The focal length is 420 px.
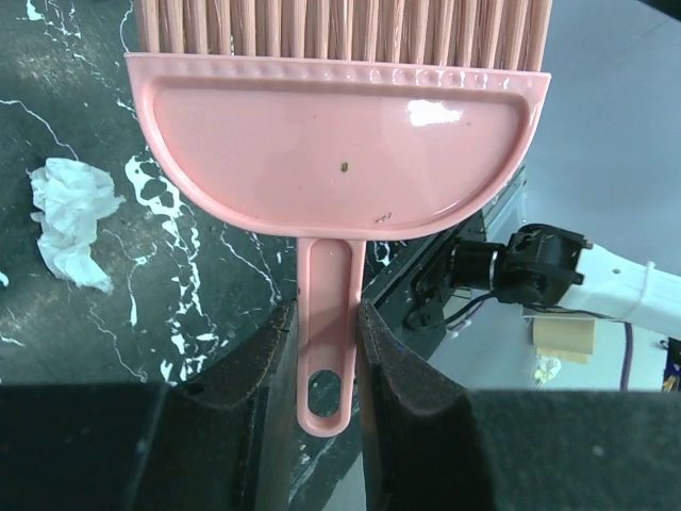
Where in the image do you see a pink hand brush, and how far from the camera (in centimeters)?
(338,149), 12.5 centimeters

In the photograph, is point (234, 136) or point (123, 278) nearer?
point (234, 136)

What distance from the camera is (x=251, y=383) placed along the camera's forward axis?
0.249ft

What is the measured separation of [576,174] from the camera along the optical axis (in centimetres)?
67.3

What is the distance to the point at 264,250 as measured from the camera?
319 millimetres

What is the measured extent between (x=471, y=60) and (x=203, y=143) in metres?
0.082

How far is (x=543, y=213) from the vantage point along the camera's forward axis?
0.753 metres

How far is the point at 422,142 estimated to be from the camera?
4.92 inches

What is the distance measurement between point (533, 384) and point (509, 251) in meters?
0.578

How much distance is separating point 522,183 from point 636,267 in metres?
0.336

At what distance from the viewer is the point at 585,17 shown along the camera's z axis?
543mm

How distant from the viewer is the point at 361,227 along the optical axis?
133mm

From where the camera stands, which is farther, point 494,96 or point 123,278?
point 123,278

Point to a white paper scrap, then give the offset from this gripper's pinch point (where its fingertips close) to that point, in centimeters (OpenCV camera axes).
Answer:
(69, 218), offset (-12.8, -3.8, 5.5)

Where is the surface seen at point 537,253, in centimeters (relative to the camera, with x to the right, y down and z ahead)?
(22.4, -0.6, 45.3)

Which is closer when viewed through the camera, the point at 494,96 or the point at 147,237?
the point at 494,96

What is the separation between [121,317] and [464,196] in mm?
207

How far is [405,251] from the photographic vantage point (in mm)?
477

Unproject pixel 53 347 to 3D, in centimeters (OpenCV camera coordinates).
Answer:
(-14.8, 4.7, 21.8)
